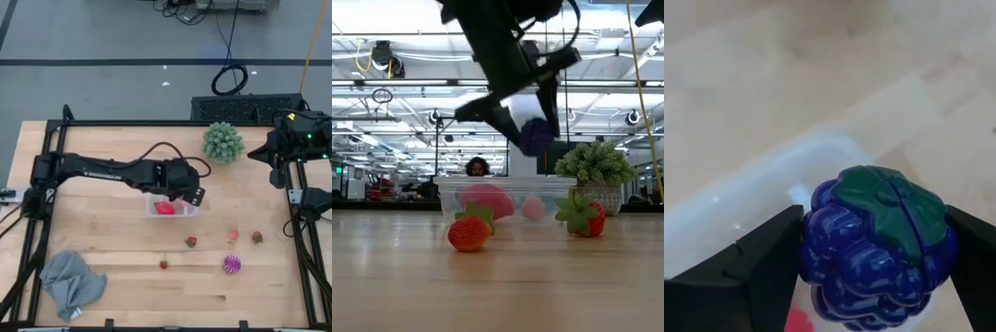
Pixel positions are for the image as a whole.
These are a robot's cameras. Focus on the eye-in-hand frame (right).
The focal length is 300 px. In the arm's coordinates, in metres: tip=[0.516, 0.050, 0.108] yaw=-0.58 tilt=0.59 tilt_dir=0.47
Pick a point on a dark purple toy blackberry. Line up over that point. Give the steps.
Dark purple toy blackberry: at (877, 244)
Spot straight below the gripper: (874, 220)
Gap right in the image ≈ -0.012 m
Gap up in the image ≈ -0.005 m
Image right, in the arm's axes = (cos(yaw), sin(yaw)) = (cos(-0.58), sin(-0.58)) = (0.836, -0.548)
Image up, in the arm's axes = (-sin(yaw), cos(yaw)) = (0.548, 0.836)
Move = gap right * image right + gap up * image up = -0.012 * (0.836, -0.548) + (-0.005) * (0.548, 0.836) = (-0.013, 0.002) m
New position = tip + move = (0.516, 0.050) + (-0.013, 0.002) = (0.503, 0.052) m
Distance to move = sqrt((-0.013)^2 + 0.002^2) = 0.013 m
Lined up before the move (within 0.02 m)? 0.013 < 0.02, so yes
